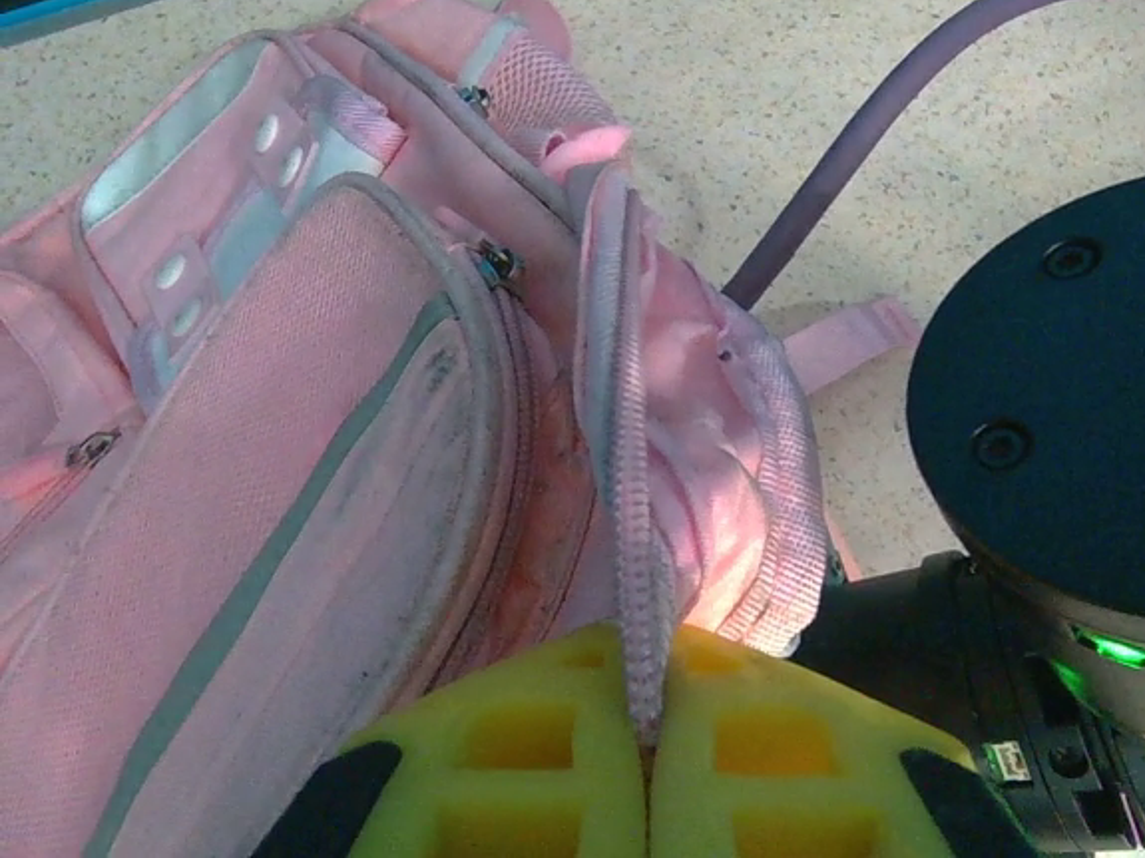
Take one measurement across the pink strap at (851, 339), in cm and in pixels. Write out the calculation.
Real size ≈ 2.7 cm
Edges: (838, 312), (863, 364)
Apparent size = sqrt((863 - 838)^2 + (364 - 312)^2) = 58 px
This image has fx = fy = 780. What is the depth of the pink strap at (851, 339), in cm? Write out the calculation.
Distance = focal length * real size / apparent size = 780 * 2.7 / 58 = 36.3 cm
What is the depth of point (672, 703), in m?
0.070
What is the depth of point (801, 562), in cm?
12.3
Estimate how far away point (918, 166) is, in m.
0.403
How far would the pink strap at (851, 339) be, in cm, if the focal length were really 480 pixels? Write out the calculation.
Distance = focal length * real size / apparent size = 480 * 2.7 / 58 = 22.3 cm
